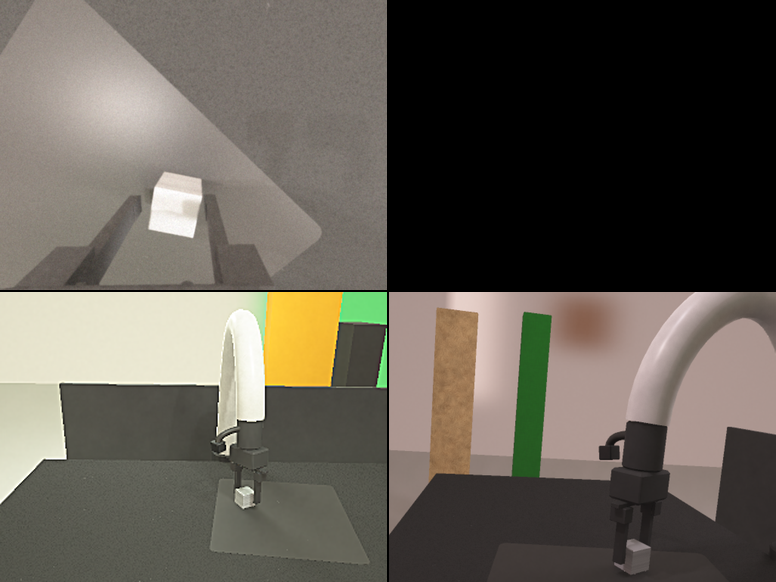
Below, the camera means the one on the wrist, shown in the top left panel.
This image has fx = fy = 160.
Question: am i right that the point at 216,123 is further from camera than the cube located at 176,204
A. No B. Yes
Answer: B. Yes

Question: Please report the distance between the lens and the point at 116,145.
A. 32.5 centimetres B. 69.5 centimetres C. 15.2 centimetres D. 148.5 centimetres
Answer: C. 15.2 centimetres

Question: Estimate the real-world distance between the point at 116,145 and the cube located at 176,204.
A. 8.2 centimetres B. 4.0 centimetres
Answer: A. 8.2 centimetres

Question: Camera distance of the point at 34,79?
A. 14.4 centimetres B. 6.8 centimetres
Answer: A. 14.4 centimetres

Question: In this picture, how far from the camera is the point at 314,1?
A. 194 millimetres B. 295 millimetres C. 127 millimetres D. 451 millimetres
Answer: C. 127 millimetres

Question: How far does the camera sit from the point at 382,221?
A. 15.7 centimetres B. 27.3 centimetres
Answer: A. 15.7 centimetres

